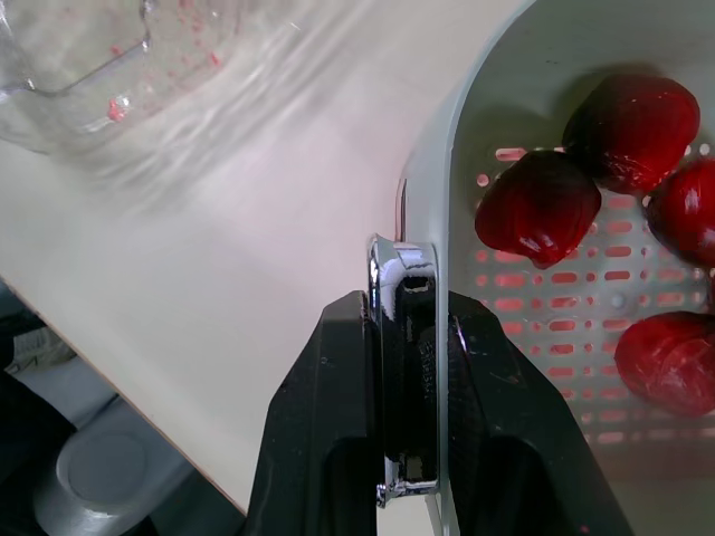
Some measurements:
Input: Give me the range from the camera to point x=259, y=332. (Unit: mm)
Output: 221 mm
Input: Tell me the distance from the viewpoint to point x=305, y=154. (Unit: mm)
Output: 228 mm
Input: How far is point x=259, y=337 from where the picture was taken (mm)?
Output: 221 mm
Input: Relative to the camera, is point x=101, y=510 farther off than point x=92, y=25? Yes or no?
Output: Yes
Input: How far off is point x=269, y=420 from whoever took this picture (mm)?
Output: 62 mm
